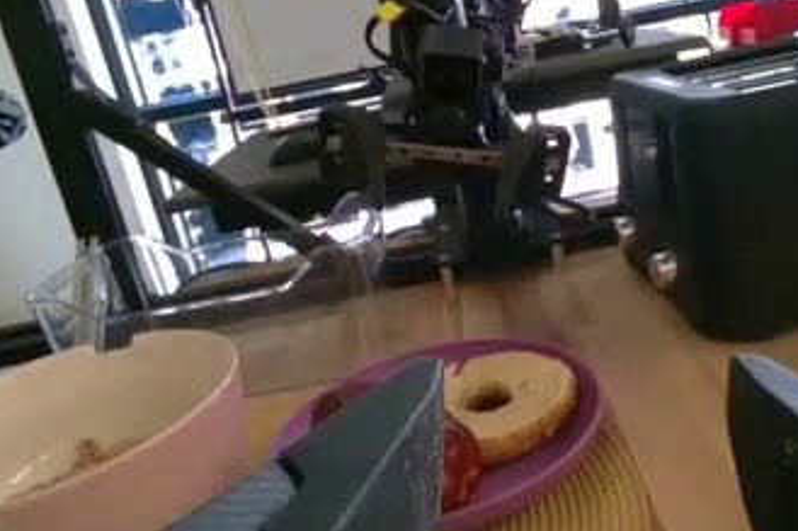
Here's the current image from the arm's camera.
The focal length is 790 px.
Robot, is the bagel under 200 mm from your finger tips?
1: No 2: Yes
1
